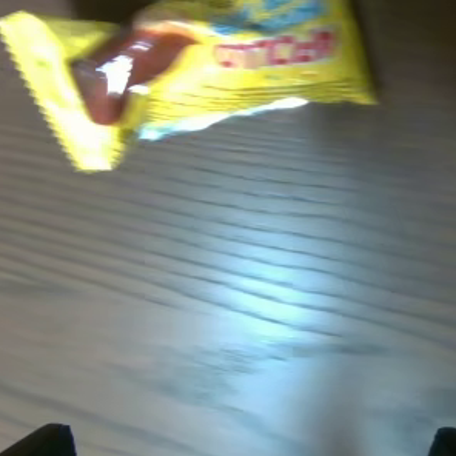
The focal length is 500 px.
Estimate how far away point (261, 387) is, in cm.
21.6
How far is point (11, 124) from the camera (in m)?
0.20
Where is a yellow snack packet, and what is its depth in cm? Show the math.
Pixel: (214, 59)
Endpoints: (32, 94), (363, 60)
Span in pixels = sqrt((363 - 32)^2 + (94 - 60)^2) = 333 px
True span ≈ 10.8 cm
Depth = focal length * true span / span in pixels = 500 * 10.8 / 333 = 16.2 cm
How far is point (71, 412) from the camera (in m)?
0.25
